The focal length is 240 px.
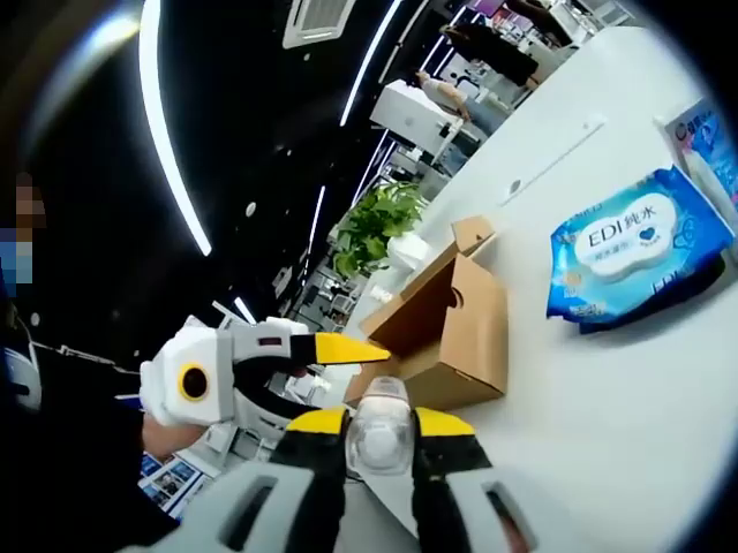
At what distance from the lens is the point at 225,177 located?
213.6 centimetres

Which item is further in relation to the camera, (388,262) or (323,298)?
(323,298)

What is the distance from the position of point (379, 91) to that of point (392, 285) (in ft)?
18.19

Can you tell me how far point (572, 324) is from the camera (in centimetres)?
17.3

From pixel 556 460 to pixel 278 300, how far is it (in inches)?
221.61

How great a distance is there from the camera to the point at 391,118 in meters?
4.42

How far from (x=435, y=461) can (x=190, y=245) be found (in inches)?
124.69

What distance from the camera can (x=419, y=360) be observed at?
429 millimetres

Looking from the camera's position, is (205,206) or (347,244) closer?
(347,244)

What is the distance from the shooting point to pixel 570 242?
0.17m

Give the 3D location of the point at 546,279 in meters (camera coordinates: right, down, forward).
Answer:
(0.194, -0.020, 0.236)

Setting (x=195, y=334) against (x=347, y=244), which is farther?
(x=347, y=244)

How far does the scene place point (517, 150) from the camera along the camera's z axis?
47.1 centimetres

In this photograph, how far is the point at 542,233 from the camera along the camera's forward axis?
275 millimetres

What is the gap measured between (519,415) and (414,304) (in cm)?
24.0

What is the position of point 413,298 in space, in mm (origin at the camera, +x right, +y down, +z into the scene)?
(52, 4, 377)

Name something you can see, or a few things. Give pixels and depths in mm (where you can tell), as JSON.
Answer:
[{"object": "potted plant", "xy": [376, 225], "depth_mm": 732}, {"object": "brown cardboard box", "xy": [460, 334], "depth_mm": 219}, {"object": "white table", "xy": [601, 403]}]

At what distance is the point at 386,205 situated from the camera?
2.291 ft
